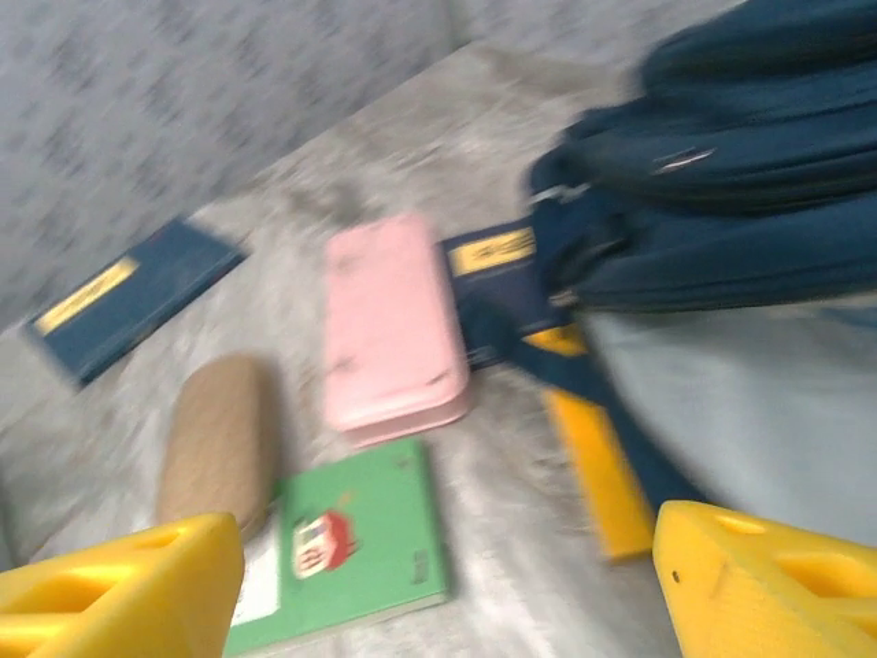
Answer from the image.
which way should the gripper go, right or left, to line up with the green booklet?

left

Which way does the pink case seen at 398,370 have to go in the picture to reach the green booklet? Up or down?

down

Would the gripper be moving away from the pink case seen at 398,370 if it traveled left?

no

